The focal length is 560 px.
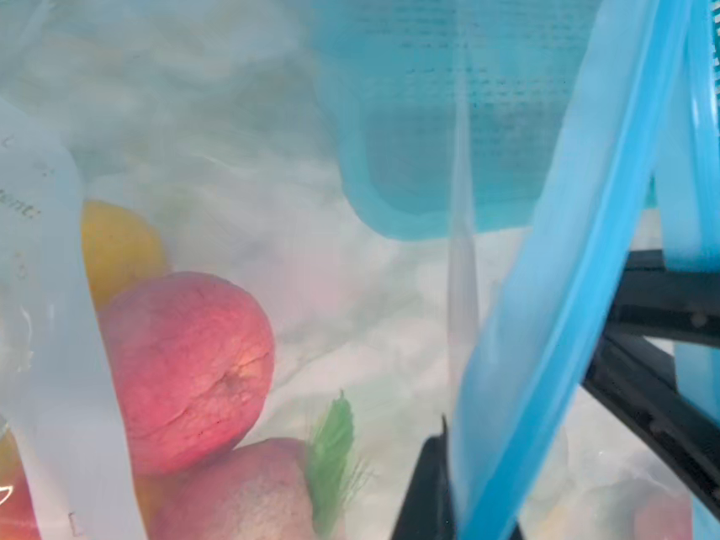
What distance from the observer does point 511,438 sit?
0.08 m

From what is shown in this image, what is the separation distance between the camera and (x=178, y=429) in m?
0.24

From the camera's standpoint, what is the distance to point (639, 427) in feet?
0.37

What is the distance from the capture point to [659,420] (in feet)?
0.36

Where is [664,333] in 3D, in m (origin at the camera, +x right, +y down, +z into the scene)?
(0.057, 0.011, 0.102)

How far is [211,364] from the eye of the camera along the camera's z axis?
0.24 m

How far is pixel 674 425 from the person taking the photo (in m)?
0.11

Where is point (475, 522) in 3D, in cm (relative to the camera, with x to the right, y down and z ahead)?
(1.6, 3.0, 7.9)

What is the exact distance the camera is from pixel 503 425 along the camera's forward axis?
0.276 feet

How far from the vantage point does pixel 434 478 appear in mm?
88

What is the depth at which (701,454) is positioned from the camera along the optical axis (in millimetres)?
106
